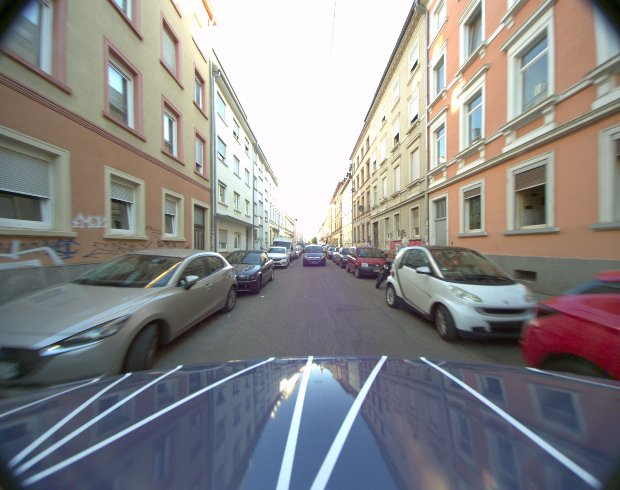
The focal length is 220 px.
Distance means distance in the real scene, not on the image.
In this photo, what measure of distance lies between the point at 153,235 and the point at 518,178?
1202cm

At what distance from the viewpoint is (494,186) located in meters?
7.38

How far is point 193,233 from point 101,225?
16.2ft

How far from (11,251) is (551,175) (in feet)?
39.7

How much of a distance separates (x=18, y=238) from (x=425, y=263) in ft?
25.7

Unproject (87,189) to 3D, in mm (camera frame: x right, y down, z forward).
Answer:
(-5622, -1455, 5462)

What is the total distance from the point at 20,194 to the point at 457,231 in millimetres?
13053

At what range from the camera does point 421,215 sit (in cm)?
1228

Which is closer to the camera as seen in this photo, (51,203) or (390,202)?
(51,203)

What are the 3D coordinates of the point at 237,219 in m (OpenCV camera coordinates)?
(-5.61, -2.10, 16.69)

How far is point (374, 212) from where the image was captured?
21505 mm

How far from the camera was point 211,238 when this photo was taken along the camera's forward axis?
469 inches

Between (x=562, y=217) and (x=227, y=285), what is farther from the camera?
(x=562, y=217)

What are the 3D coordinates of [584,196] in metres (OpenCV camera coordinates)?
(6.23, -1.16, 4.97)

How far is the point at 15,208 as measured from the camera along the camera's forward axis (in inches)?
217

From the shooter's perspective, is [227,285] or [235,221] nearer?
[227,285]

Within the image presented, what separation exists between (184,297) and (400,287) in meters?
4.25

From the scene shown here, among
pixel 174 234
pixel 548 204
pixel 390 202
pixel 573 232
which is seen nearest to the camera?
pixel 573 232

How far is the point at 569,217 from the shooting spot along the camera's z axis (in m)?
5.24

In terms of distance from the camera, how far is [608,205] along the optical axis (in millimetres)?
4546

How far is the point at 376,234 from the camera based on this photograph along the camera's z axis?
70.2 feet

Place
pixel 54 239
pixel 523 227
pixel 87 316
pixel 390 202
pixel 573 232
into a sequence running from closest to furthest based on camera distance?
pixel 87 316, pixel 54 239, pixel 573 232, pixel 523 227, pixel 390 202

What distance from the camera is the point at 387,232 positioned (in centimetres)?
1844
